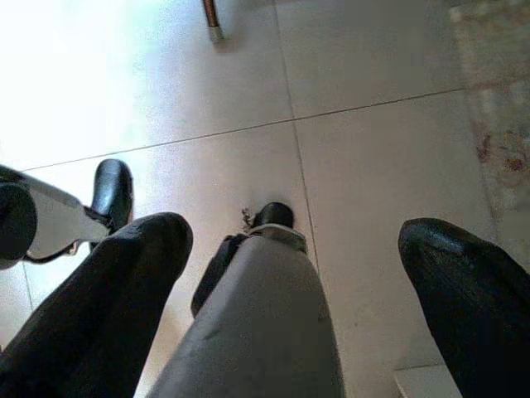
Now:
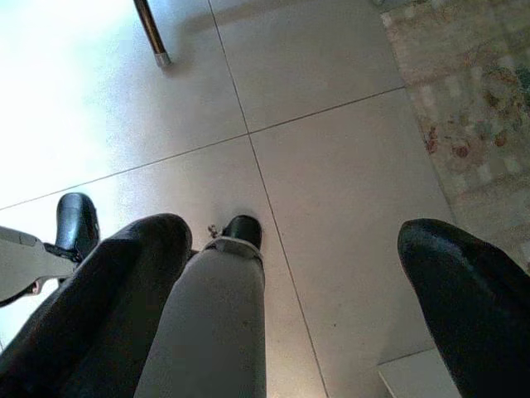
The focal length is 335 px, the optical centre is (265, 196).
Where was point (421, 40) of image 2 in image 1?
[489, 40]
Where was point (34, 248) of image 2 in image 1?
[75, 210]
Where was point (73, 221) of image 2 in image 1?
[109, 187]
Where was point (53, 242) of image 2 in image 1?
[89, 205]
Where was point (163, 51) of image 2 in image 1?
[217, 25]
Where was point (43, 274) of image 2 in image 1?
[80, 237]
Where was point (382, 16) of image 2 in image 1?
[451, 11]
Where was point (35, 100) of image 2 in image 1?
[84, 63]
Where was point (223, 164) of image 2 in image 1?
[263, 148]
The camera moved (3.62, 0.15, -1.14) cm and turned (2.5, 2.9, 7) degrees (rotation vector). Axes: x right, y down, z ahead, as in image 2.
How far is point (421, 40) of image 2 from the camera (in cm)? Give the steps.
Same point in image 1: (489, 40)
Lens distortion: small
Corrected for the turn = (489, 40) rotated by (-2.5, -2.9, -7) degrees = (443, 38)
Parallax in x = 443 - 421 = 22 px
Pixels from centre = 443 - 265 = 178 px
Depth = (focal length × move right - pixels from centre × move ahead) / parallax = (335 × 3.62 - 178 × (-1.14)) / 22 = (1212.7 - (-202.92)) / 22 = 1415.62 / 22 = 64.3 cm
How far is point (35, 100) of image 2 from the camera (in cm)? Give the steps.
Same point in image 1: (84, 63)
Lens distortion: small
Corrected for the turn = (84, 63) rotated by (-2.5, -2.9, -7) degrees = (50, 100)
Parallax in x = 50 - 35 = 15 px
Pixels from centre = 50 - 265 = -215 px
Depth = (focal length × move right - pixels from centre × move ahead) / parallax = (335 × 3.62 - (-215) × (-1.14)) / 15 = (1212.7 - 245.1) / 15 = 967.6 / 15 = 64.5 cm
